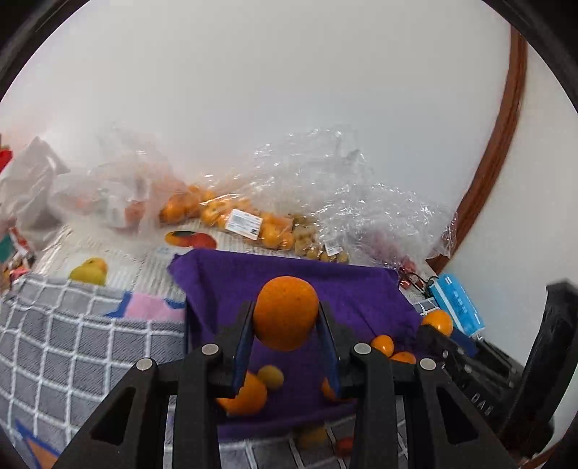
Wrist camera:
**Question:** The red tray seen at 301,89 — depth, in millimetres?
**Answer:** no red tray visible

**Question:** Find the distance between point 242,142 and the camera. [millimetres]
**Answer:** approximately 361 millimeters

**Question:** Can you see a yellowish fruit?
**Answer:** yes

